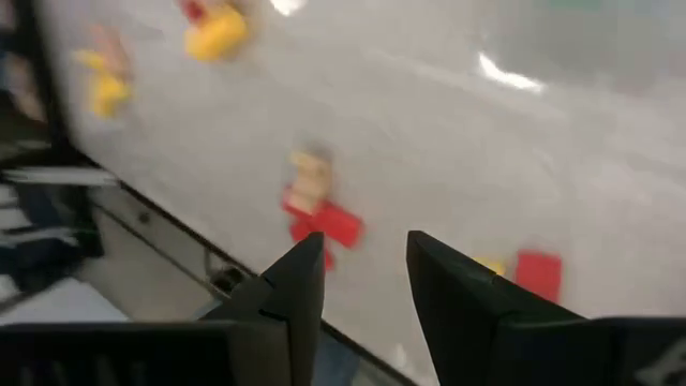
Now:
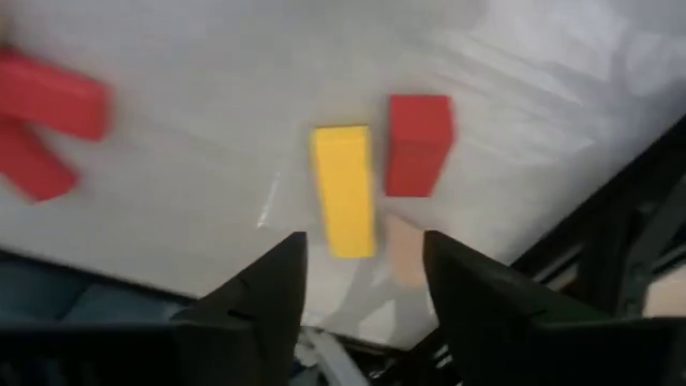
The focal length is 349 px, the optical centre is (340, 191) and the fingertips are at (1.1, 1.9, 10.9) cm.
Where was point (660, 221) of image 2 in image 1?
out of view
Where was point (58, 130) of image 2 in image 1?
[334, 239]
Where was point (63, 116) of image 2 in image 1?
[341, 235]
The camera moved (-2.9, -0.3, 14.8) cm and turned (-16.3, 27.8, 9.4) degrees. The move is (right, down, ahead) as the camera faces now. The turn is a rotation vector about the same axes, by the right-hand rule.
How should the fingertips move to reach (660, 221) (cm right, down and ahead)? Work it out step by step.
Match in image 1: out of view, so can't triangulate
Depth by eye ≈ 18.0 cm
Right of the camera ≈ 16.8 cm
Down from the camera ≈ 1.6 cm
Offset = (right, down, depth) - fingertips = (16.8, 1.6, 18.0) - (1.1, 1.9, 10.9) = (15.7, -0.3, 7.1) cm
Is that point where the fingertips would close? no
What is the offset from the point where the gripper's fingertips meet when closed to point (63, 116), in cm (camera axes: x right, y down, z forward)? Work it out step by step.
Match in image 1: (341, 235)
Lens distortion: small
Corrected for the turn = (341, 235) rotated by (16.3, -27.8, -9.4) degrees = (156, 147)
Shift in x = 156 - 63 = 93 px
Pixels from centre = 156 - 340 = -184 px
Depth = (focal length * move right - pixels from centre * move ahead) / shift = (349 * (-2.9) - (-184) * 14.8) / 93 = (-1012.1 - (-2723.2)) / 93 = 1711.1 / 93 = 18.4 cm
Right of the camera ≈ -14.8 cm
Down from the camera ≈ -4.0 cm
Offset = (right, down, depth) - fingertips = (-14.8, -4.0, 18.4) - (1.1, 1.9, 10.9) = (-15.9, -5.9, 7.5) cm
Is that point where the fingertips would close? no
